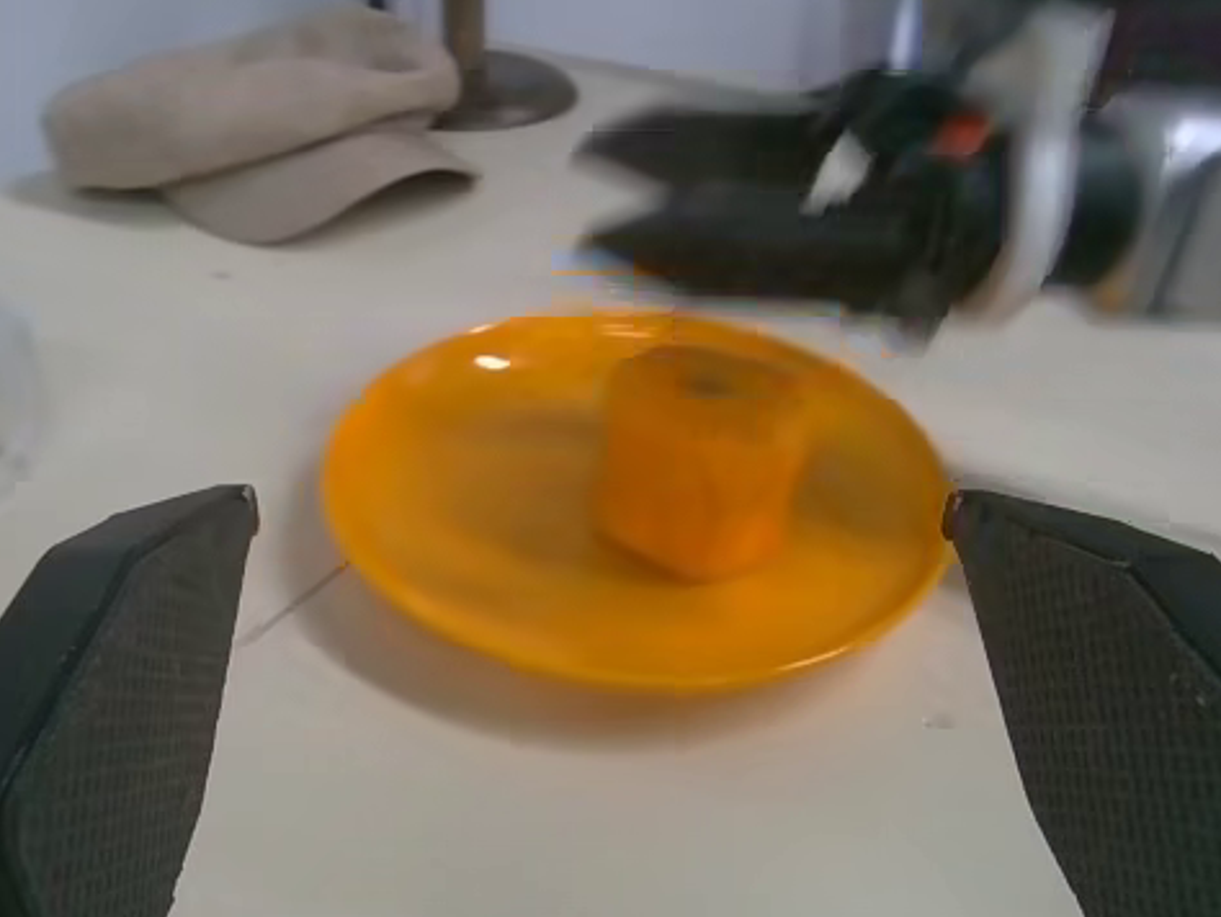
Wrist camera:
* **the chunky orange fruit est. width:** 0.060 m
